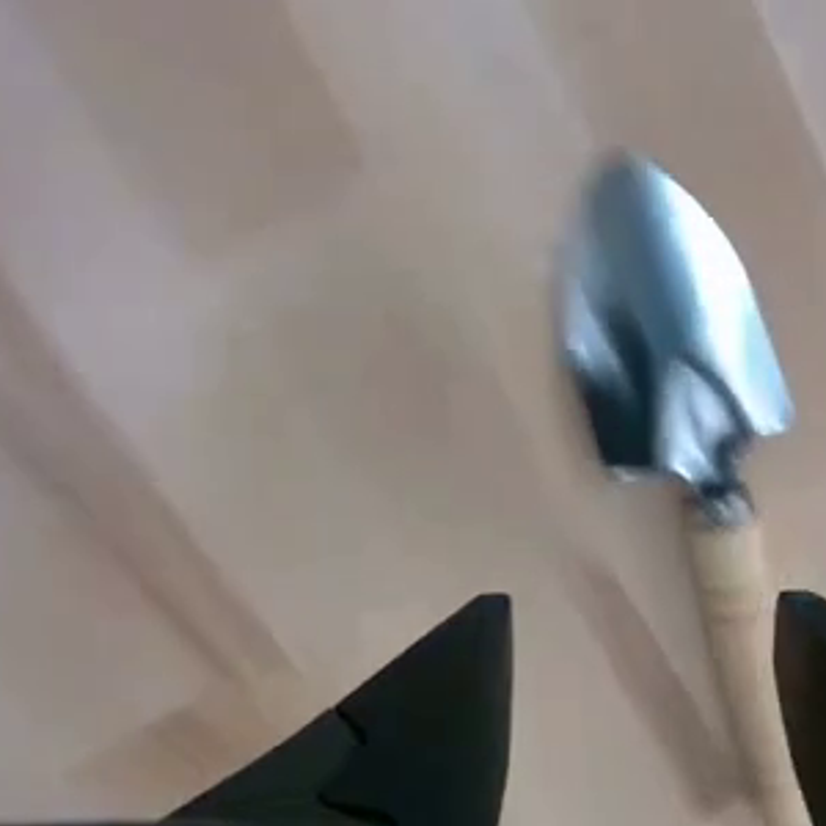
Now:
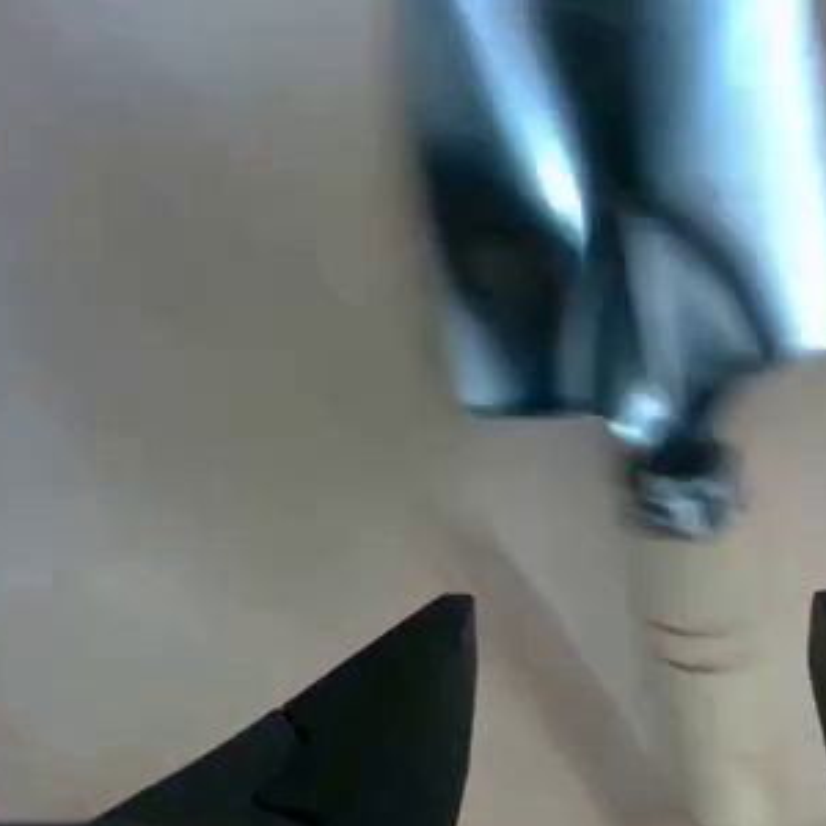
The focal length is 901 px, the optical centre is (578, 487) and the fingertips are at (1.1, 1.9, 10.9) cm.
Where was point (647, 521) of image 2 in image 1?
[704, 522]
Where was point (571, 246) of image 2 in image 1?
[655, 380]
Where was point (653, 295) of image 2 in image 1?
[697, 400]
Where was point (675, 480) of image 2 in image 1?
[719, 498]
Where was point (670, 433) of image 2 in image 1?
[714, 477]
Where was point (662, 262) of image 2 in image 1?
[691, 385]
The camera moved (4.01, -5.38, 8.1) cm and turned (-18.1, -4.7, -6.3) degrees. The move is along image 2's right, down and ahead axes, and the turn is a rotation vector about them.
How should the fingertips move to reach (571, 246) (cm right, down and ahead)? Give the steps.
In image 1: (655, 380)
Lens distortion: small
Without the rotation = (655, 380) rotated by (18.1, 4.7, 6.3) degrees = (771, 81)
Disparity in x = 771 − 571 = 200 px
Pixels from centre = 771 − 578 = 193 px
Depth = (focal length × move right − pixels from centre × move ahead) / disparity = (901 × 4.01 − 193 × 8.1) / 200 = (3613.01 − 1563.3) / 200 = 2049.71 / 200 = 10.2 cm
Right of the camera = (x − centre x) × depth / focal length = (571 − 578) × 10.2 / 901 = -0.1 cm
Down from the camera = (y − centre y) × depth / focal length = (246 − 487) × 10.2 / 901 = -2.7 cm
From the fingertips = (right, down, depth) − fingertips = (-0.1, -2.7, 10.2) − (1.1, 1.9, 10.9) = (-1.2, -4.6, -0.7) cm
Between the fingers? no
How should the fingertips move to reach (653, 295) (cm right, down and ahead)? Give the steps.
In image 1: (697, 400)
Lens distortion: small
Without the rotation = (697, 400) rotated by (18.1, 4.7, 6.3) degrees = (814, 110)
Disparity in y = 110 − 295 = -185 px
Pixels from centre = 110 − 487 = -377 px
Depth = (focal length × move down − pixels from centre × move ahead) / disparity = (901 × (-5.38) − (-377) × 8.1) / (-185) = (-4847.38 − (-3053.7)) / (-185) = -1793.68 / (-185) = 9.7 cm
Right of the camera = (x − centre x) × depth / focal length = (653 − 578) × 9.7 / 901 = 0.8 cm
Down from the camera = (y − centre y) × depth / focal length = (295 − 487) × 9.7 / 901 = -2.1 cm
From the fingertips = (right, down, depth) − fingertips = (0.8, -2.1, 9.7) − (1.1, 1.9, 10.9) = (-0.3, -4.0, -1.2) cm
Between the fingers? no
